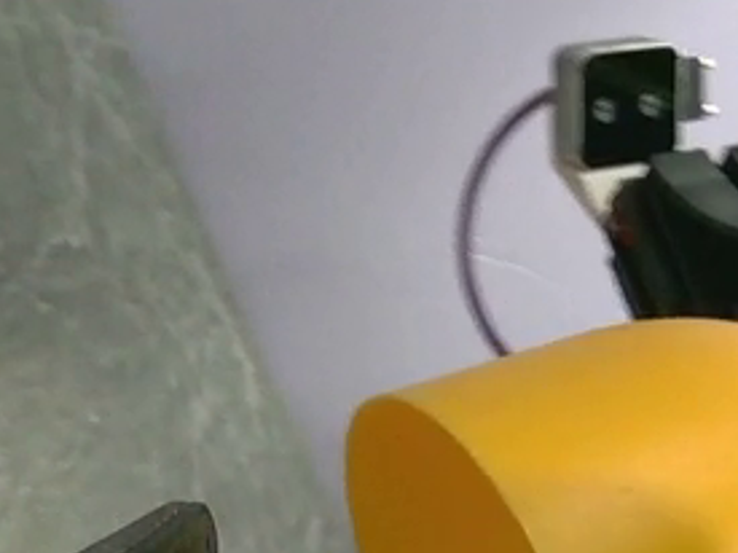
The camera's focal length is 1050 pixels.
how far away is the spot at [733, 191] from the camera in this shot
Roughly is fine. The depth is 33 cm.
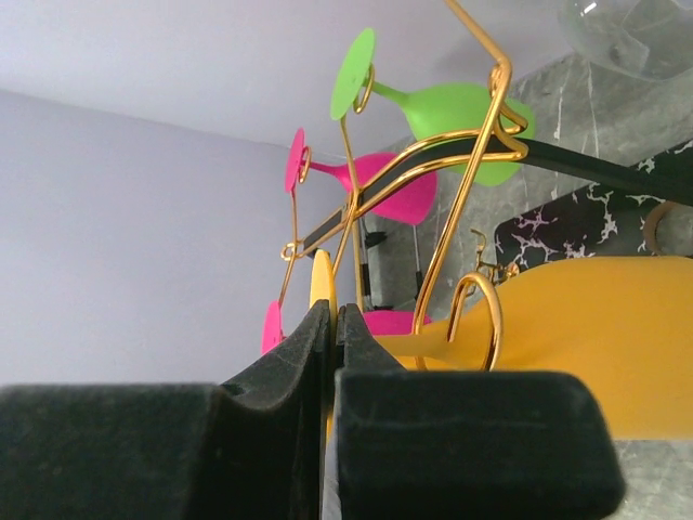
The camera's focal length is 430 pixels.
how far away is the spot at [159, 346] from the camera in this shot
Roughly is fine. The depth is 80 cm.
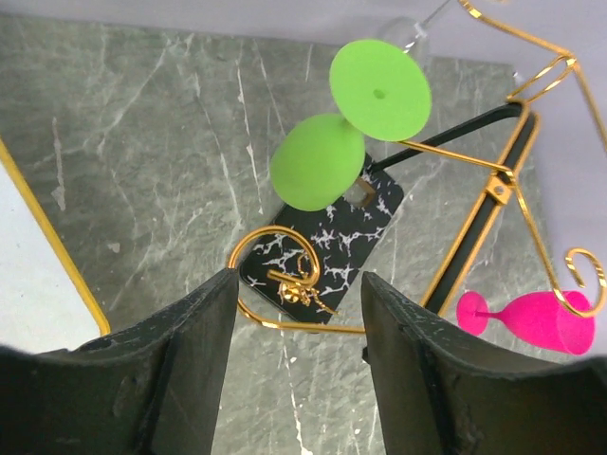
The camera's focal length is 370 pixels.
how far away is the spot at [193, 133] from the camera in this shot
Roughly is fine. The depth is 47 cm.
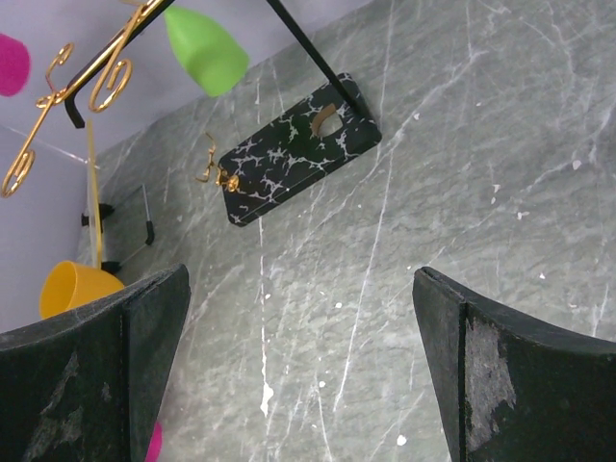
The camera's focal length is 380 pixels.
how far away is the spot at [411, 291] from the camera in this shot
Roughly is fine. The depth is 43 cm.
